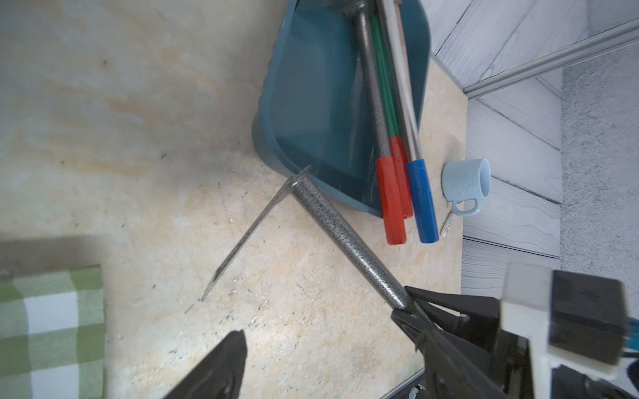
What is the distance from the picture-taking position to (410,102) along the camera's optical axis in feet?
0.98

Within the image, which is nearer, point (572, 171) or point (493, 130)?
point (572, 171)

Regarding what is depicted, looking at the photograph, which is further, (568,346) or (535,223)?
(535,223)

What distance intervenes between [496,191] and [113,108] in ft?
2.65

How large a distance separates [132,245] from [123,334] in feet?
0.23

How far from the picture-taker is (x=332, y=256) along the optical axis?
345 mm

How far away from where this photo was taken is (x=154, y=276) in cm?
20.5

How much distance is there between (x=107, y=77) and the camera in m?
0.18

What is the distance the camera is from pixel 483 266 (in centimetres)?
65.2

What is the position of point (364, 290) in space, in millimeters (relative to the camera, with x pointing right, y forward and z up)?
(66, 392, -128)

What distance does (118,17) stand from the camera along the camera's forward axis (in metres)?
0.19

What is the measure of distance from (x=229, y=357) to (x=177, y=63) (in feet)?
0.83

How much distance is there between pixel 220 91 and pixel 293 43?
0.12 m

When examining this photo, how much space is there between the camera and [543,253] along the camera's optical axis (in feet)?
1.85

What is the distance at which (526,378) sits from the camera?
152 mm

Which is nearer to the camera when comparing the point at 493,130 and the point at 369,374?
the point at 369,374

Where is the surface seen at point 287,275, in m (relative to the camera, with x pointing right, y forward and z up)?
(-0.053, 0.293, -0.079)
